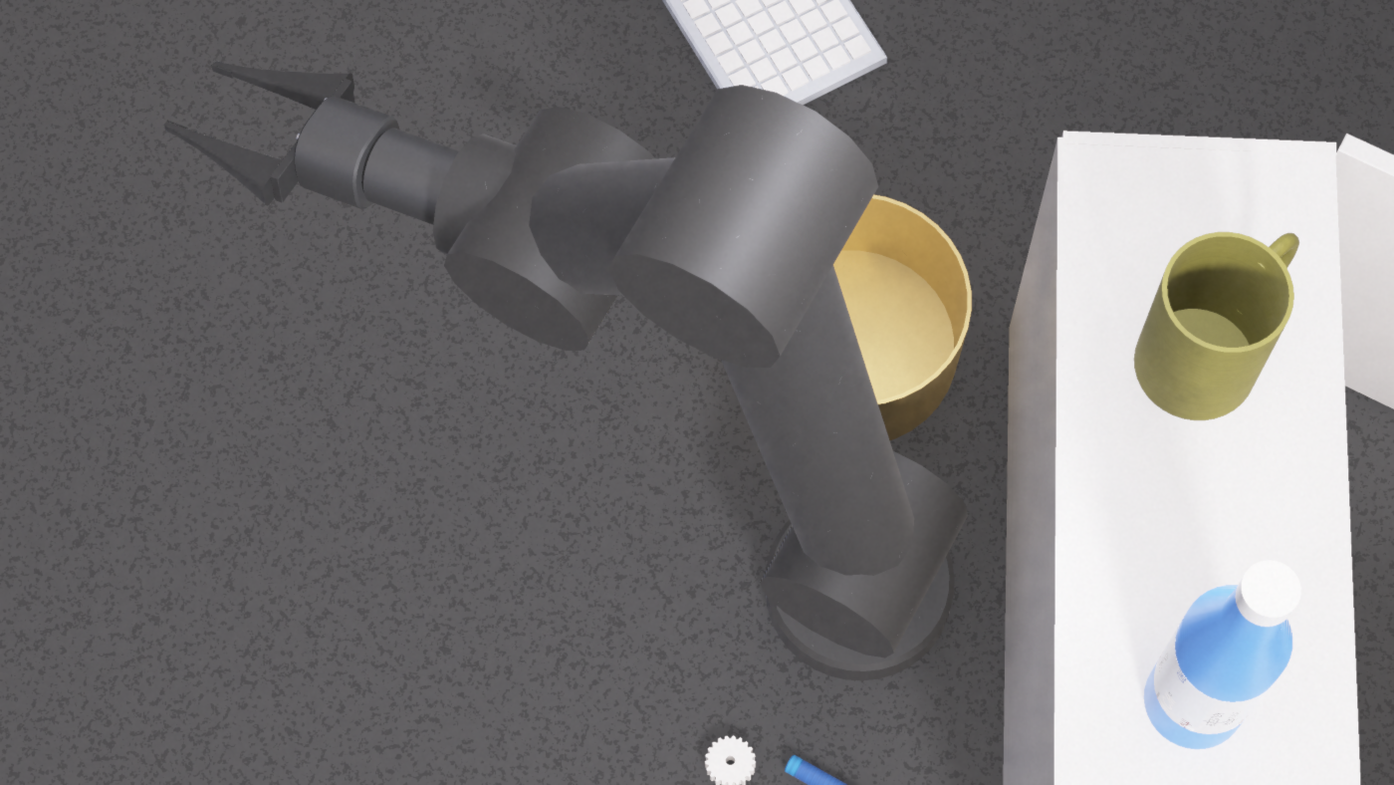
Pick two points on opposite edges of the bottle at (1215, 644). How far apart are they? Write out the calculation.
Physical size ≈ 5.8 cm
Edges: (1181, 622), (1273, 683)
Apparent size = sqrt((1273 - 1181)^2 + (683 - 622)^2) = 110 px
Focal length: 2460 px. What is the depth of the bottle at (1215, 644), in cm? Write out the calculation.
Depth = focal length * physical size / apparent size = 2460 * 5.8 / 110 = 129.7 cm
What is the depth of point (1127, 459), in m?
1.52
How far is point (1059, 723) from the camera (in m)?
1.46
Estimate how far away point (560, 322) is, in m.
1.52
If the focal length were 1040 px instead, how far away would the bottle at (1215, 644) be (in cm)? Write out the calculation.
Depth = focal length * physical size / apparent size = 1040 * 5.8 / 110 = 54.8 cm
